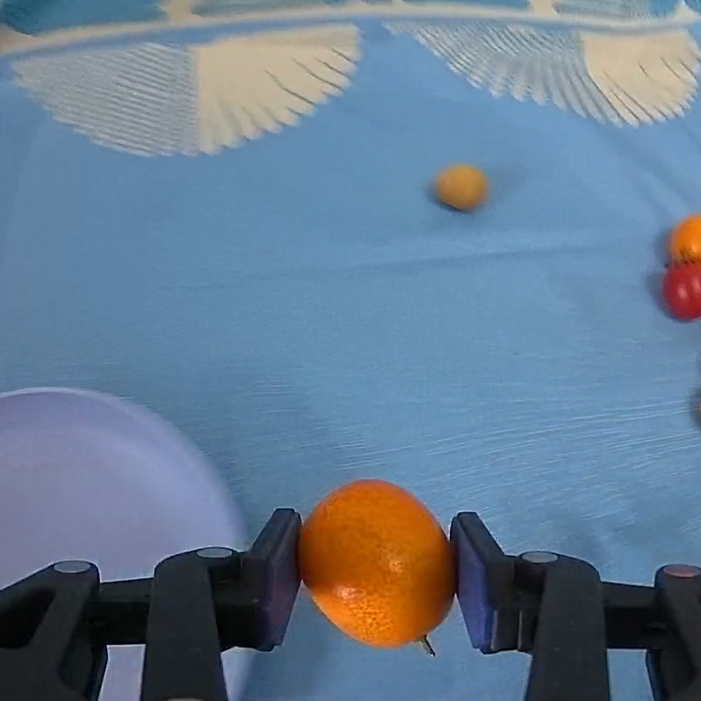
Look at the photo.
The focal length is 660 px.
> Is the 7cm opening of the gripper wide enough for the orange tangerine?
yes
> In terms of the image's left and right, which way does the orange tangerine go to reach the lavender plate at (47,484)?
left
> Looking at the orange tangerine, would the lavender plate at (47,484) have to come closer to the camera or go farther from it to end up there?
closer
